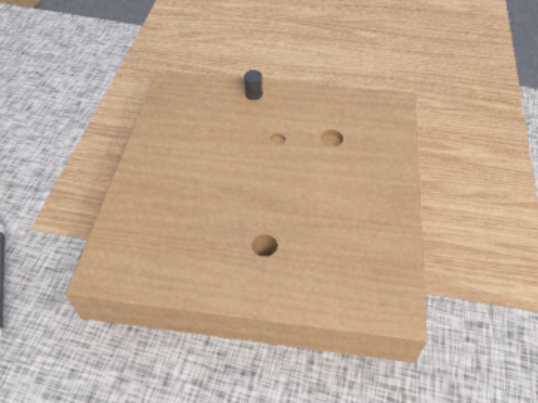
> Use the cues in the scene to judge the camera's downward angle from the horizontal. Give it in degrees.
54°
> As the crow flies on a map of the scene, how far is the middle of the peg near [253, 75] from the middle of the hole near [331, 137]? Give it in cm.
6.6 cm
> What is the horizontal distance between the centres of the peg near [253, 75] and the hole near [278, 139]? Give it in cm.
4.5 cm
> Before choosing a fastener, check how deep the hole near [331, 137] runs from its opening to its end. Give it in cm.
0.6 cm
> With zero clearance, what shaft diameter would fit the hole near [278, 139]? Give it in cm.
1.0 cm
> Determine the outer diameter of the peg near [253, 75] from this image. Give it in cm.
1.2 cm
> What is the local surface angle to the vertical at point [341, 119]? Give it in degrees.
90°
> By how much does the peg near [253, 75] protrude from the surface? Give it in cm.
1.7 cm
